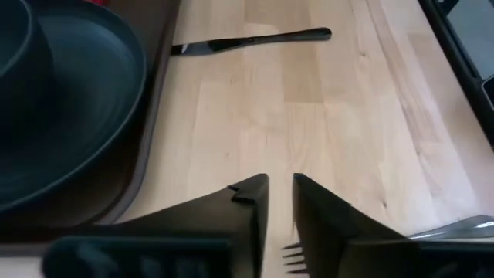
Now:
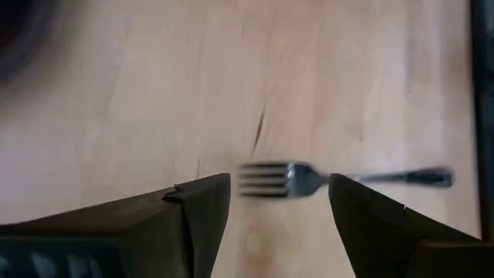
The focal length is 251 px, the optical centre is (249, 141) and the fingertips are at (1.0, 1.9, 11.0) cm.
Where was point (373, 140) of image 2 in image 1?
[398, 202]
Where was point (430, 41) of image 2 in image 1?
[427, 104]
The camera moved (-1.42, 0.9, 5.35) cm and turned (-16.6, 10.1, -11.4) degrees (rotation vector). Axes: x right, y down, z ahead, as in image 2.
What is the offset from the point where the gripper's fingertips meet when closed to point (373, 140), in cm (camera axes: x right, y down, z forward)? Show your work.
Same point in image 1: (398, 202)
Lens distortion: small
Without the rotation = (398, 202) rotated by (16.6, -10.1, 11.4) degrees = (333, 147)
Shift in x = 333 - 373 = -40 px
Pixels from centre = 333 - 249 = 84 px
Depth = (focal length * move right - pixels from centre * move ahead) / shift = (251 * (-1.42) - 84 * 5.35) / (-40) = (-356.42 - 449.4) / (-40) = -805.82 / (-40) = 20.1 cm
Right of the camera = (x - centre x) * depth / focal length = (373 - 249) * 20.1 / 251 = 9.9 cm
Down from the camera = (y - centre y) * depth / focal length = (140 - 141) * 20.1 / 251 = -0.1 cm
From the fingertips = (right, down, depth) - fingertips = (9.9, -0.1, 20.1) - (1.0, 1.9, 11.0) = (8.9, -2.0, 9.1) cm
Between the fingers? no
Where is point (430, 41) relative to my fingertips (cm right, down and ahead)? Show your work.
Same point in image 1: (427, 104)
Lens distortion: small
Without the rotation = (427, 104) rotated by (16.6, -10.1, 11.4) degrees = (387, 65)
Shift in x = 387 - 430 = -43 px
Pixels from centre = 387 - 249 = 138 px
Depth = (focal length * move right - pixels from centre * move ahead) / shift = (251 * (-1.42) - 138 * 5.35) / (-43) = (-356.42 - 738.3) / (-43) = -1094.72 / (-43) = 25.5 cm
Right of the camera: about 18.6 cm
Down from the camera: about -10.4 cm
From the fingertips = (right, down, depth) - fingertips = (18.6, -10.4, 25.5) - (1.0, 1.9, 11.0) = (17.6, -12.3, 14.5) cm
Between the fingers? no
